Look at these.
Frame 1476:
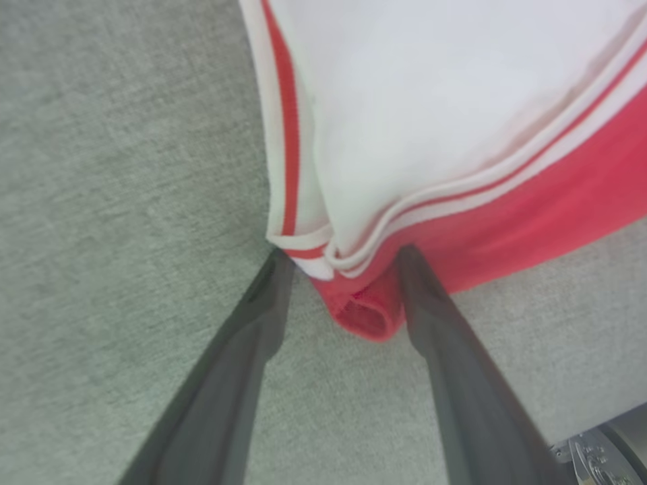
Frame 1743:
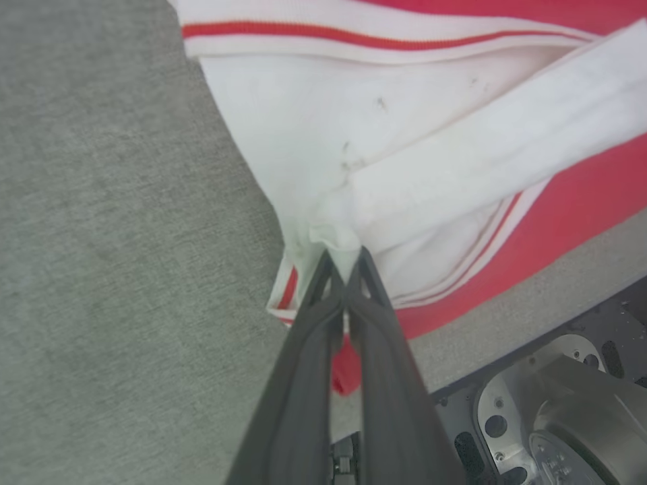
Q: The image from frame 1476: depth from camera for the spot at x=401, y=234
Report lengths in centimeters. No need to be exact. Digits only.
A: 9
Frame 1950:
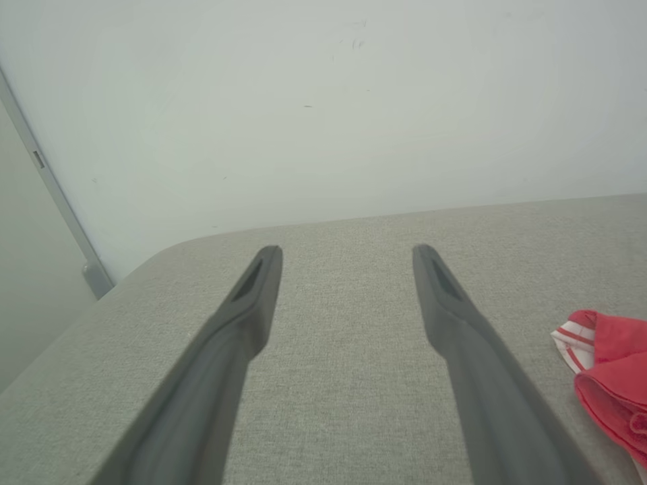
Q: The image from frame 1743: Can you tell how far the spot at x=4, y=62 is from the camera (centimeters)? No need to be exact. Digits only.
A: 11
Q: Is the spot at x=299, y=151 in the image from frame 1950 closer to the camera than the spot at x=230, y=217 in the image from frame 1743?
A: No.
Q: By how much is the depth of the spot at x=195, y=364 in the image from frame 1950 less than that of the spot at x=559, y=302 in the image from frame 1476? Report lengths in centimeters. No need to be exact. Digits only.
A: 4
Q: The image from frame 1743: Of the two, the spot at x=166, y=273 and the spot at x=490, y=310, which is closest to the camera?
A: spot at x=166, y=273
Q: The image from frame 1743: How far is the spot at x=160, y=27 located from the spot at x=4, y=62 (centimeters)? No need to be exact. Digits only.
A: 5
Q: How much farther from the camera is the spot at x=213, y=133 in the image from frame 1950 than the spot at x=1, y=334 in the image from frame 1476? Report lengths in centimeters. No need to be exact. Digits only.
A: 58
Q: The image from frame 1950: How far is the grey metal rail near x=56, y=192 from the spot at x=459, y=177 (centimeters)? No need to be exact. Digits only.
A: 91
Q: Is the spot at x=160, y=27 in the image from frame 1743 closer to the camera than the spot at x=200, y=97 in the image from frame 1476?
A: No.
